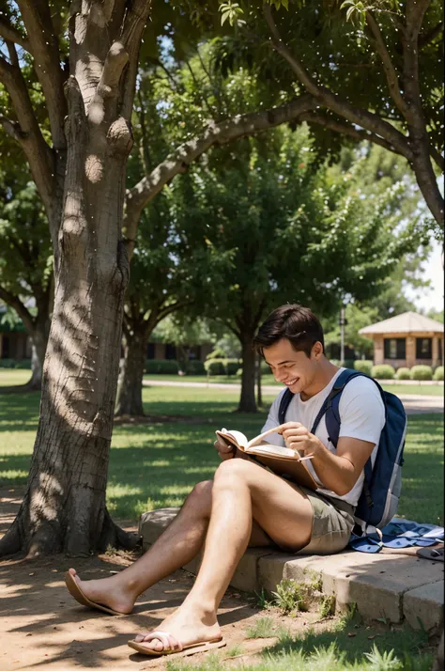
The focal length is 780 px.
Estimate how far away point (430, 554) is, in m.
3.916
